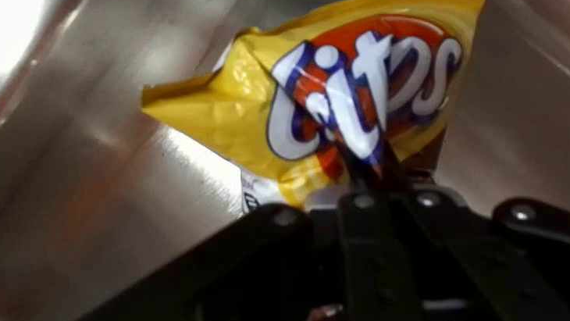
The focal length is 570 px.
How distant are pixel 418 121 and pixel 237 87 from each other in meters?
0.049

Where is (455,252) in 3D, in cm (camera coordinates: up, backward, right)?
(-1.6, -10.4, 3.0)

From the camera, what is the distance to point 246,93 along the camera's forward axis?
0.146 meters

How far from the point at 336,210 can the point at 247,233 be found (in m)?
0.027

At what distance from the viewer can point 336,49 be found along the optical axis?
5.58 inches

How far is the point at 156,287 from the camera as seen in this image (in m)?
0.101

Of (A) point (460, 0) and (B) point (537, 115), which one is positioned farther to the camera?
(B) point (537, 115)

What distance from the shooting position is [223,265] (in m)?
0.106

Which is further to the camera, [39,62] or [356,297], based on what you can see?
[39,62]

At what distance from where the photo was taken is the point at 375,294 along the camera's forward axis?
9.3 cm

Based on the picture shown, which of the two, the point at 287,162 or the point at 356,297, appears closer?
the point at 356,297

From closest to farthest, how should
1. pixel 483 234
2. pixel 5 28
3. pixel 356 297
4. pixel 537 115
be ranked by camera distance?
pixel 356 297
pixel 483 234
pixel 5 28
pixel 537 115

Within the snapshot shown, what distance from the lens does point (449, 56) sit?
148 millimetres

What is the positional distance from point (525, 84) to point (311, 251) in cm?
13.2

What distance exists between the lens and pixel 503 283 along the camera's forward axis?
9.5cm

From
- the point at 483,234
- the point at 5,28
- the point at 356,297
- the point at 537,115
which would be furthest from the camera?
the point at 537,115

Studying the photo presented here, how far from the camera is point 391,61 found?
0.471 feet

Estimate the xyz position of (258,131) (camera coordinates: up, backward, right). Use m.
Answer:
(0.008, -0.149, -0.007)

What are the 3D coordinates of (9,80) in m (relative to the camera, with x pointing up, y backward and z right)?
(0.021, -0.147, -0.073)

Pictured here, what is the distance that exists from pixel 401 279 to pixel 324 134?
60 mm

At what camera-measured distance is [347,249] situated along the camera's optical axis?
0.105 metres

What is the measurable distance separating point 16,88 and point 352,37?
8.9 centimetres
